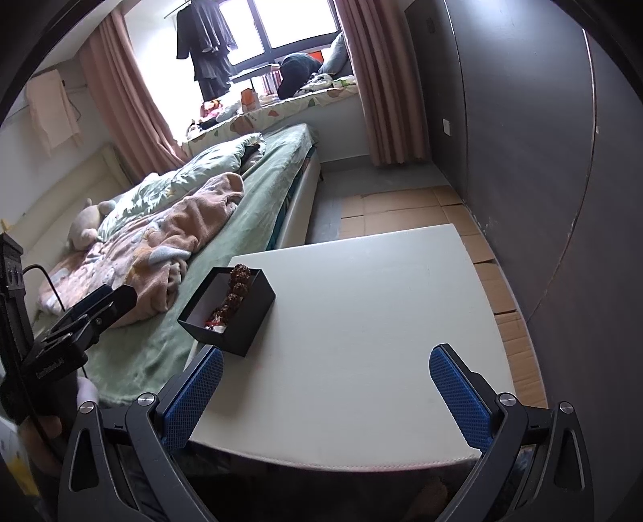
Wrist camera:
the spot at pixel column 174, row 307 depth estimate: 43.0 centimeters
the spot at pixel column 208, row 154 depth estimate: 97.0 centimeters
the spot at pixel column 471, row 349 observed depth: 23.6 centimeters
